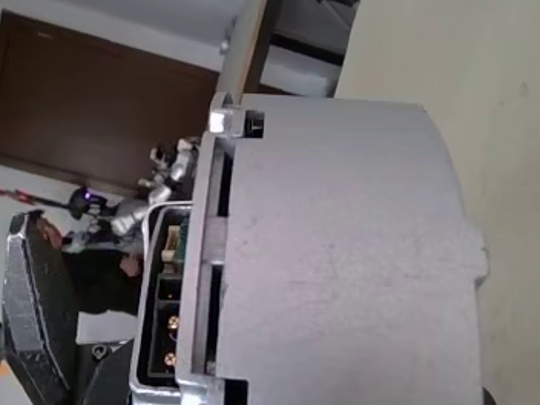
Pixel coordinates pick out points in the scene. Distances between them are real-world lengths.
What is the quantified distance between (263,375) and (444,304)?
0.021 metres

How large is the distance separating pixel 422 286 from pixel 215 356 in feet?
0.077

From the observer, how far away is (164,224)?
87mm

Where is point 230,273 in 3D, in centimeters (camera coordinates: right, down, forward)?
(-0.4, 0.8, 6.5)

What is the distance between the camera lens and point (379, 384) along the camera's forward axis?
61 millimetres

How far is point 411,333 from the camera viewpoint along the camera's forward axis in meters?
0.064

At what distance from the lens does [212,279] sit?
0.069m

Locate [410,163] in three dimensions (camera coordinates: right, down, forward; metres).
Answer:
(0.017, -0.005, 0.077)

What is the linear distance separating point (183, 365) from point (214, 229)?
0.69 inches

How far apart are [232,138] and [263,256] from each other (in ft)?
0.066

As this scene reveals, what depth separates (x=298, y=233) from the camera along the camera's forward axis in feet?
0.226

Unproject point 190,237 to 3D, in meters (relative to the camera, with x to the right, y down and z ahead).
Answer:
(-0.009, 0.004, 0.070)

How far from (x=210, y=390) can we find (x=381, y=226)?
0.027m

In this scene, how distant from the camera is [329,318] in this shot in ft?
0.210

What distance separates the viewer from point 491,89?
1.221ft

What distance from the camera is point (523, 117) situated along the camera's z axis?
0.327 m

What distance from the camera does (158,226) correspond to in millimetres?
85
